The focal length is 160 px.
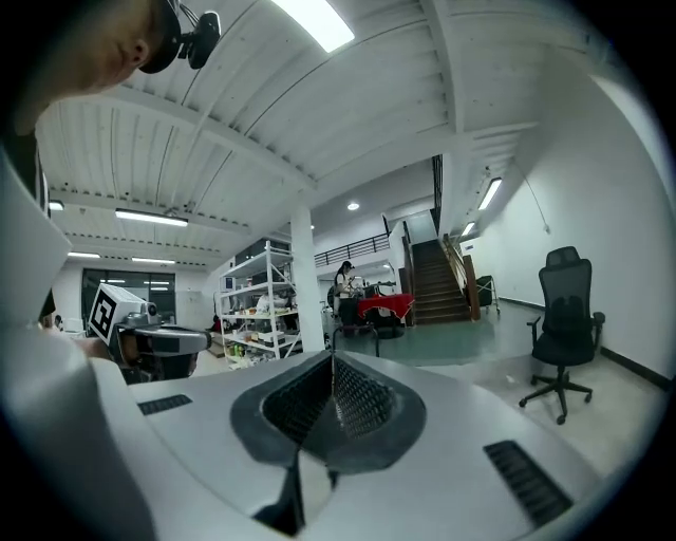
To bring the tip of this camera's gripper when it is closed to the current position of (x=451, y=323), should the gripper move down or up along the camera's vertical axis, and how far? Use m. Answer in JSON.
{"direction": "down", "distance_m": 0.941}

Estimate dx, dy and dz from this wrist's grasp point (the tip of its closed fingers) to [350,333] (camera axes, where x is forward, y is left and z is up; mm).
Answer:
(3385, -374, -1315)

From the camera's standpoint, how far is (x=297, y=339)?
2144 mm

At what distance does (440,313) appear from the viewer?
3.170m

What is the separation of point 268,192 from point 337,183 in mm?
1124

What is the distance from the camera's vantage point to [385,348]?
2.270 meters

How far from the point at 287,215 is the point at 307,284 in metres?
1.319

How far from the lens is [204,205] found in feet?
7.120

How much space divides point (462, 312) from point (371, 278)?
214.35 inches

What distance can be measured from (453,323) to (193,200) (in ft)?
16.928

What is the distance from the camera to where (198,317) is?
4.565 meters

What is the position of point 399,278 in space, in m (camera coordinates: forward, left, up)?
(3.365, -1.450, -0.112)

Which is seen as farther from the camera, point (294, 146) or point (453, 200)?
point (453, 200)

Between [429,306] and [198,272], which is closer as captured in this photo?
[429,306]

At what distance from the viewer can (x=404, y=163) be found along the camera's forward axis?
163.0cm

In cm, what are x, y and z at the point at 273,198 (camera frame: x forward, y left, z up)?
(247.8, 104.0, 128.6)

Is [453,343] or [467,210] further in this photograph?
[467,210]

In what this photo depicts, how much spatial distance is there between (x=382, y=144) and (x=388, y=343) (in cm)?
289.7

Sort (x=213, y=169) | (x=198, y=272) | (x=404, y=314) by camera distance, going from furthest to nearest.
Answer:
(x=198, y=272)
(x=404, y=314)
(x=213, y=169)

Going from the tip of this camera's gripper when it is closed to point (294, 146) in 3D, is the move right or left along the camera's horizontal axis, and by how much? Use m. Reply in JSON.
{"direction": "left", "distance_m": 0.459}

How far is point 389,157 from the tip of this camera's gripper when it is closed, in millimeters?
2284

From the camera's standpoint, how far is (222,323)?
291.6cm

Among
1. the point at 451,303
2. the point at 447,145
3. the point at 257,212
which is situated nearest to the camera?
the point at 447,145

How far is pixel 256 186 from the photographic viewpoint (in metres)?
2.103

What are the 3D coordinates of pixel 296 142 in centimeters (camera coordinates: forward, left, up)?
(149.4, 43.0, 150.0)

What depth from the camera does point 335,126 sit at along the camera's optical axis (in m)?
1.346

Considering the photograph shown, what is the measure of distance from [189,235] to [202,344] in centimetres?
438.2
